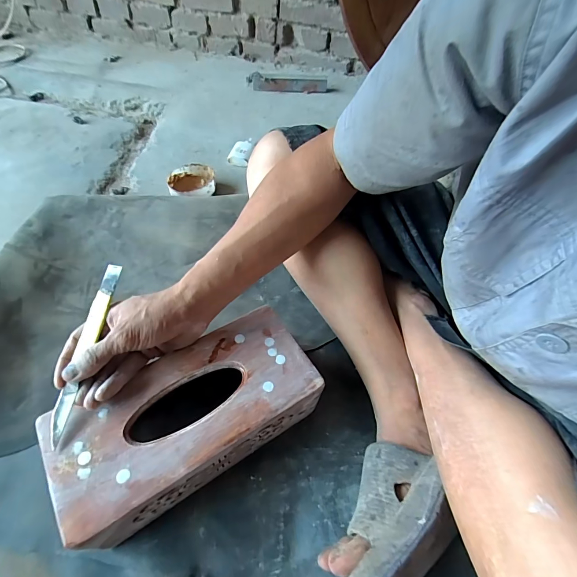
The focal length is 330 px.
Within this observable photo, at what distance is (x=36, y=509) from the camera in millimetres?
348

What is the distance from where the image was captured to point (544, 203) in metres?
0.21

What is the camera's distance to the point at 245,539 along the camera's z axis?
1.126 feet

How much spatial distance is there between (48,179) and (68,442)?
63.7cm

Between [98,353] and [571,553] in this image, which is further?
[98,353]

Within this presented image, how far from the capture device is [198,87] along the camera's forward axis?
0.98m

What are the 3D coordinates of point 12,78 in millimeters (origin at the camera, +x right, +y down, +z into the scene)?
(-838, -639, 1002)

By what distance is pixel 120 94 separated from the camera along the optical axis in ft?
3.11

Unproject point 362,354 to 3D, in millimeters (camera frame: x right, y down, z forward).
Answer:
(93, 83, 411)

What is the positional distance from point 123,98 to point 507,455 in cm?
116.0

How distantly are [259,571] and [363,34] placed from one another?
112.1 centimetres

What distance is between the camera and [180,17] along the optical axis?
3.541 ft

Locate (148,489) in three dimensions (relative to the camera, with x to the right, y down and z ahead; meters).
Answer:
(-0.123, 0.176, 0.289)

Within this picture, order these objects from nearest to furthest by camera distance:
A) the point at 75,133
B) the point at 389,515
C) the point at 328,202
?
1. the point at 389,515
2. the point at 328,202
3. the point at 75,133

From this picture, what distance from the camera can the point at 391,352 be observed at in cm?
40.7

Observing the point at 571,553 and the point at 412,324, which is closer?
the point at 571,553

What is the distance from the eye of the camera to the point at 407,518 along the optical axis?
28.7cm

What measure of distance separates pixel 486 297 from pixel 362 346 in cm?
16.0

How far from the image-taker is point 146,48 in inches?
44.84

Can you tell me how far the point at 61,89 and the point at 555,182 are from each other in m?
1.24

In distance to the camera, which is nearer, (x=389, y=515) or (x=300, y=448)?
(x=389, y=515)

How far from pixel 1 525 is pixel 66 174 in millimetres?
658

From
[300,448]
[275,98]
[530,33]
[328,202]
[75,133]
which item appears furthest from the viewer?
[275,98]
